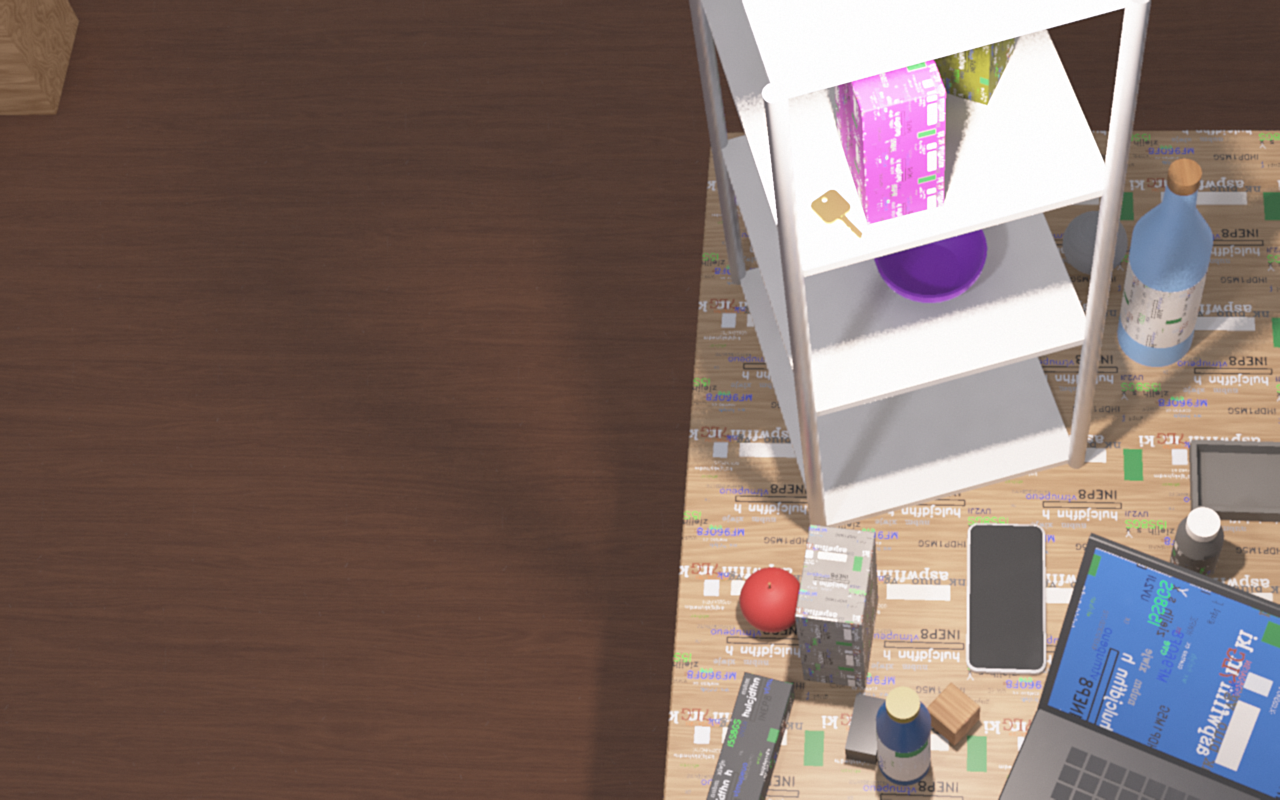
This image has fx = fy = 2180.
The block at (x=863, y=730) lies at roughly 2.07 meters from the camera.
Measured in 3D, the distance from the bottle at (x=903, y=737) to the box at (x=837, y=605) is 0.13 meters.
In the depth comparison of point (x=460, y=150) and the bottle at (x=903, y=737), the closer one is the bottle at (x=903, y=737).
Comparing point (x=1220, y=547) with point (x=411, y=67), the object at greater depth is point (x=411, y=67).
